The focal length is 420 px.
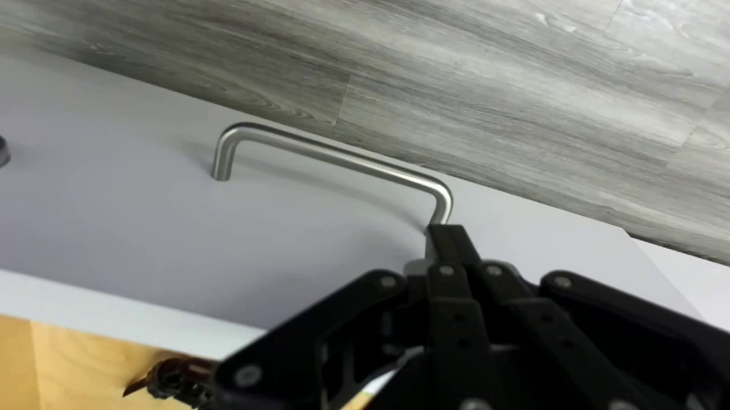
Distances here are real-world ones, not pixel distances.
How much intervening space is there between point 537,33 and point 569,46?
0.08m

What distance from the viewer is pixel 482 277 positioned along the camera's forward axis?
0.12 m

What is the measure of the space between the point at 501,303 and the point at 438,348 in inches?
1.15

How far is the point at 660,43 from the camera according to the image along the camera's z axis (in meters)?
0.86

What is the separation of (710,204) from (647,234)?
15.7cm

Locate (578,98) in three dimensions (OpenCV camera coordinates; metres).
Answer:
(0.460, -0.236, 0.921)

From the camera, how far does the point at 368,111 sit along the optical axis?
3.047 ft

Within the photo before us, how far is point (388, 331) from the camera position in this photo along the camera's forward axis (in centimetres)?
12.2

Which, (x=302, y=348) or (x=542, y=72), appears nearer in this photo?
(x=302, y=348)

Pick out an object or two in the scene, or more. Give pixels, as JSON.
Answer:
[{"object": "handle", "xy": [343, 158]}]

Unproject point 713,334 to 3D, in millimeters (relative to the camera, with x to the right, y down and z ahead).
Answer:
(80, 30, 98)

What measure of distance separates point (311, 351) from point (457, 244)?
0.07 meters

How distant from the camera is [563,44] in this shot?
2.837ft

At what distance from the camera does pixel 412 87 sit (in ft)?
2.96

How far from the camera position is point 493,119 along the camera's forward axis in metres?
0.94

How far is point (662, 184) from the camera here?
3.362 feet

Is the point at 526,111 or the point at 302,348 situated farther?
the point at 526,111

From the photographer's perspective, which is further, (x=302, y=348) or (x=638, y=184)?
(x=638, y=184)
